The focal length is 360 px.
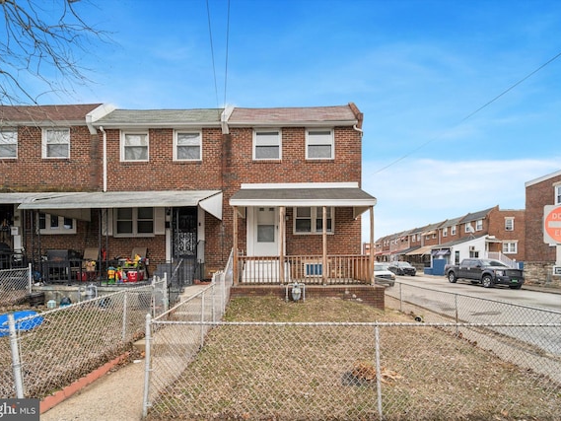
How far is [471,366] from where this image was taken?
5.71 meters

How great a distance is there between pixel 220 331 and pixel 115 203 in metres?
5.47

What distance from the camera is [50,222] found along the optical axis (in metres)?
13.4

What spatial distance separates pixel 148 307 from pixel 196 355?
3.62 meters

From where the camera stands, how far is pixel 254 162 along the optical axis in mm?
13362

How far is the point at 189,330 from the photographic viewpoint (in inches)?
253

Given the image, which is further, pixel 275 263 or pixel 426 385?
pixel 275 263

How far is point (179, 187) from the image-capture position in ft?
43.8

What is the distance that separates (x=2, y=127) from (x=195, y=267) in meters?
8.54

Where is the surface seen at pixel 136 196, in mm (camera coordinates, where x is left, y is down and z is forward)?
(4663, -450, 11904)

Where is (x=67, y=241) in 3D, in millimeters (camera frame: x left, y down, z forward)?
(7665, 1098, 13271)

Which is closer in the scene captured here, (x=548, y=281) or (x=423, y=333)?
(x=423, y=333)

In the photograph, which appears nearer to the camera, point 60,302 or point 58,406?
point 58,406

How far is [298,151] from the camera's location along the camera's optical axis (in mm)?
13373

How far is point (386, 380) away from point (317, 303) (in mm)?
5043

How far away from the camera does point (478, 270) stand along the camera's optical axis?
78.3ft

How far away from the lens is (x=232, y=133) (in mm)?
13431

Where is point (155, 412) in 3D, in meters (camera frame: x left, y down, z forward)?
(1.35, 2.18, 3.97)

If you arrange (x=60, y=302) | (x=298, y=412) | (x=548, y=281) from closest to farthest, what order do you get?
(x=298, y=412)
(x=60, y=302)
(x=548, y=281)

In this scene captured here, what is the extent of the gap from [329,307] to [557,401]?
571 centimetres

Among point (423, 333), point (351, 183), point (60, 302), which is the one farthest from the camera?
point (351, 183)

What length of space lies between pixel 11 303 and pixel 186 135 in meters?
7.42

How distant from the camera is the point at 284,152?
13390mm
